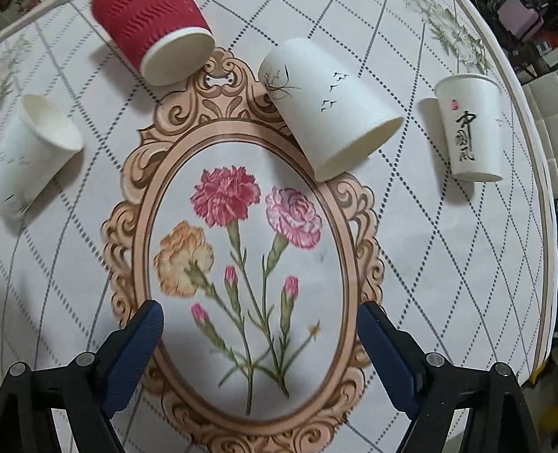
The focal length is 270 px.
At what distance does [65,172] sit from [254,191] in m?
0.165

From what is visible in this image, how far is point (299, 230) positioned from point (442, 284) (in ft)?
0.469

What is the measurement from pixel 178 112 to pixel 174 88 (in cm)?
2.5

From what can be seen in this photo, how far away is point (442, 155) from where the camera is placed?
216mm

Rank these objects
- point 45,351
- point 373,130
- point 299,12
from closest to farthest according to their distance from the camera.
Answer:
point 373,130
point 45,351
point 299,12

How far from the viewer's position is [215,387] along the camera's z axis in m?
0.177

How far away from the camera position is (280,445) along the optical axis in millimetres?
179

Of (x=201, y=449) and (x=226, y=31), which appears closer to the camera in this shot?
(x=201, y=449)

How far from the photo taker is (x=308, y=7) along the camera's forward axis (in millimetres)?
211

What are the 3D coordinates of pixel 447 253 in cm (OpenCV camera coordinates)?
(15.4, 2.3, 20.9)

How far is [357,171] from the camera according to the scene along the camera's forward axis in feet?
0.666

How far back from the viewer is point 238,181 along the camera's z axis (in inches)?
7.48

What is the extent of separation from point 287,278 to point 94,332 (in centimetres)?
16.4

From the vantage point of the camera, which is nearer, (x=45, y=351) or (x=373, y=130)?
(x=373, y=130)

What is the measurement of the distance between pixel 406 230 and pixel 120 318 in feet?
0.784

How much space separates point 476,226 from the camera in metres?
0.217

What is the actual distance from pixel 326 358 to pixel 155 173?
7.59 inches

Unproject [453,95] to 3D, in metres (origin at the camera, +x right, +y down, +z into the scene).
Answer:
(0.154, -0.114, 0.177)

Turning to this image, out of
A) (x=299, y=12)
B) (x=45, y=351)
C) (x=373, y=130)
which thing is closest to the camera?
(x=373, y=130)

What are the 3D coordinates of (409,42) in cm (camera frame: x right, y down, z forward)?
(15.1, -20.7, 22.4)

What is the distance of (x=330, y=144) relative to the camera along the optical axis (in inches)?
5.53

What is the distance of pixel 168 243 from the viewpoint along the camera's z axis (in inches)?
7.10
